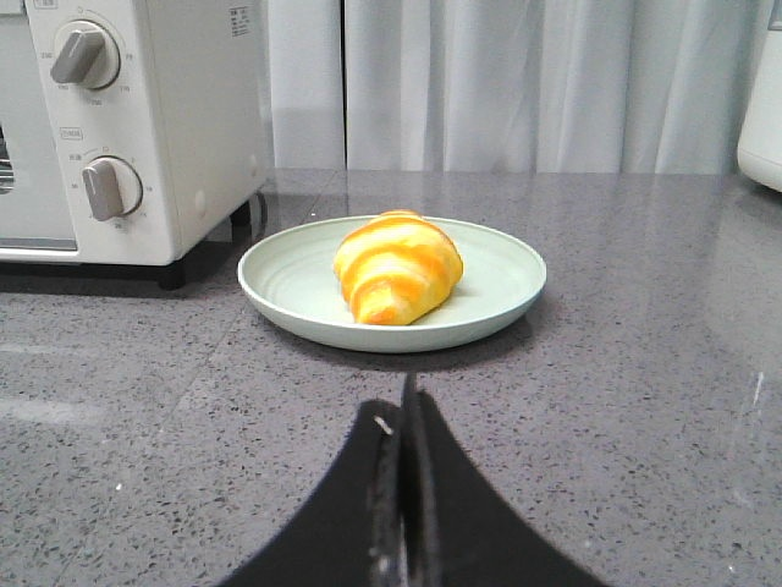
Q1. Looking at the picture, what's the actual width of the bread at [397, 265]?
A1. 7.6 cm

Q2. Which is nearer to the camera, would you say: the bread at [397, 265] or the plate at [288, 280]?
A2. the bread

